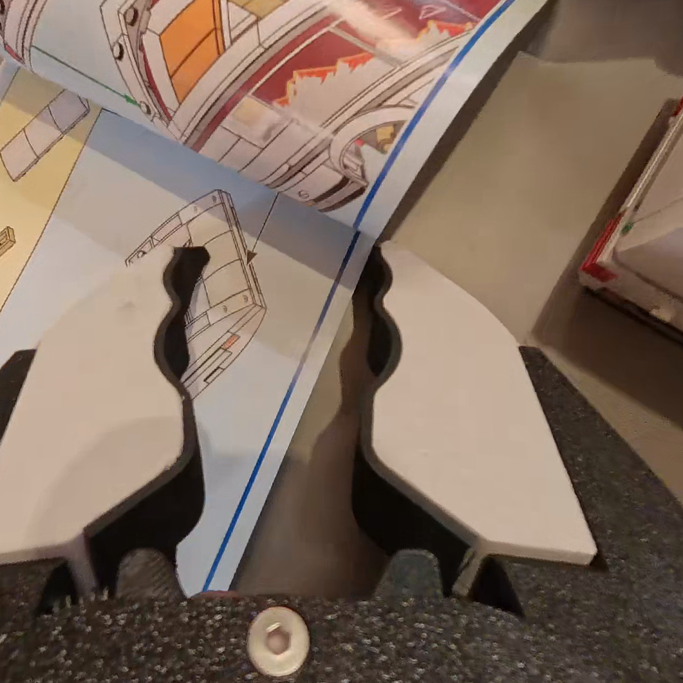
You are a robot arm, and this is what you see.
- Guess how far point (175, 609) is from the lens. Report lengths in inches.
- 2.1 in
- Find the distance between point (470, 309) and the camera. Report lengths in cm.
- 10.5 cm
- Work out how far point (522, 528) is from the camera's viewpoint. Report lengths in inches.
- 2.7 in
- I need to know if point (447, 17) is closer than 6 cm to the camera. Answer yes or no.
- no
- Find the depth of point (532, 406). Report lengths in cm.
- 8.6 cm
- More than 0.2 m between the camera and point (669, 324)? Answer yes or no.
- no
